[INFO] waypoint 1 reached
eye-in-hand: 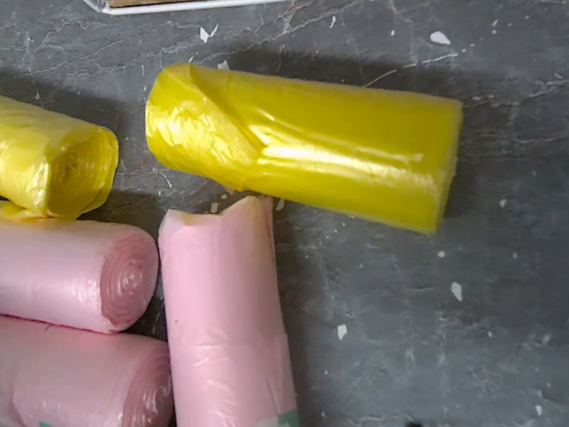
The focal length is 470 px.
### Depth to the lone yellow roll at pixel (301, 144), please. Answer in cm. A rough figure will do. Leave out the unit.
18

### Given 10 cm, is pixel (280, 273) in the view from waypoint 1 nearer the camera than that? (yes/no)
no

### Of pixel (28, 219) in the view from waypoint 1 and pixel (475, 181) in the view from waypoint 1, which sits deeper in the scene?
pixel (28, 219) in the view from waypoint 1

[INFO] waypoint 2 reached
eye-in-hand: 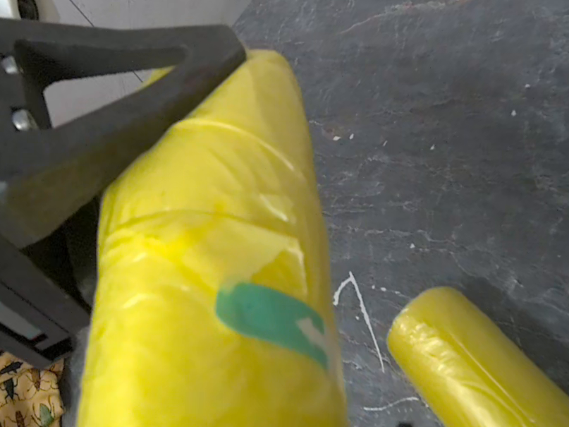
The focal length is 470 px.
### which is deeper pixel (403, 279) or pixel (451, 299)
pixel (403, 279)

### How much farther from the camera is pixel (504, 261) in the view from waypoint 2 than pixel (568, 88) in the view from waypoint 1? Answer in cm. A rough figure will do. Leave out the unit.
10

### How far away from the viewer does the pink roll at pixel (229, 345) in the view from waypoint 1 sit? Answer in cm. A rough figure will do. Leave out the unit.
19

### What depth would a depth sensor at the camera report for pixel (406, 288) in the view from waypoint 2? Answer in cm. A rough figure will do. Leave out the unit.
32

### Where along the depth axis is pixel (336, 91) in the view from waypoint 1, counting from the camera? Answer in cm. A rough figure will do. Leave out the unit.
19

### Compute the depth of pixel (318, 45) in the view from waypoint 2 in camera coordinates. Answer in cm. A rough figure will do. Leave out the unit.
50

